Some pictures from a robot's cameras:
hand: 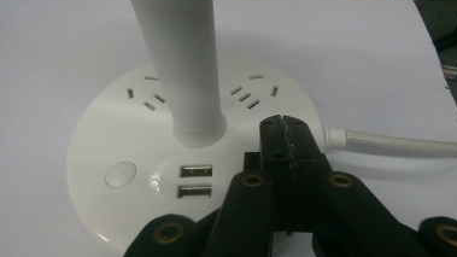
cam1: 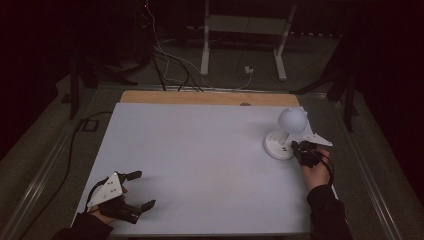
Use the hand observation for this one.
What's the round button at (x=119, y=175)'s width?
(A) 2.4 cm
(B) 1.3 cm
(B) 1.3 cm
